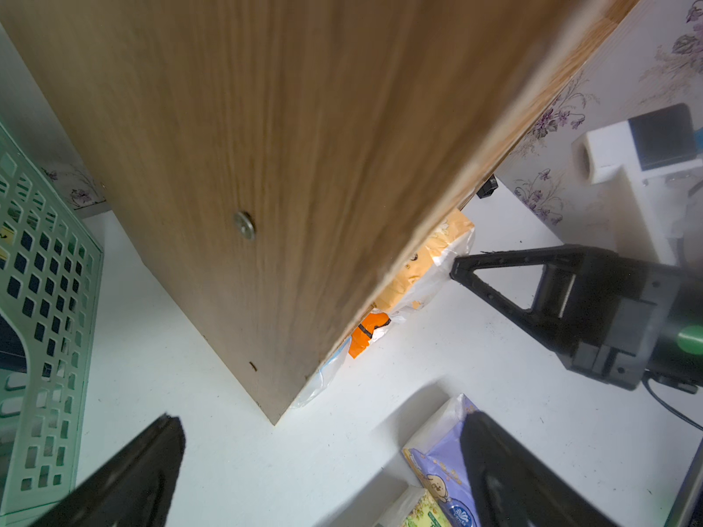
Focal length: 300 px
[request] What's the z-distance of the spot at <237, 155> from the camera, in cm?
[reply] 6.6
[request] please estimate depth for the spot at <129, 417>
(in cm)
[reply] 29.5
[request] how far away is the spot at <505, 170> from the camera in this shot
(in cm)
[reply] 74.7
[request] Which sits closer to the camera, the spot at <97, 352> or the spot at <604, 303>, in this frame?
[reply] spot at <604, 303>
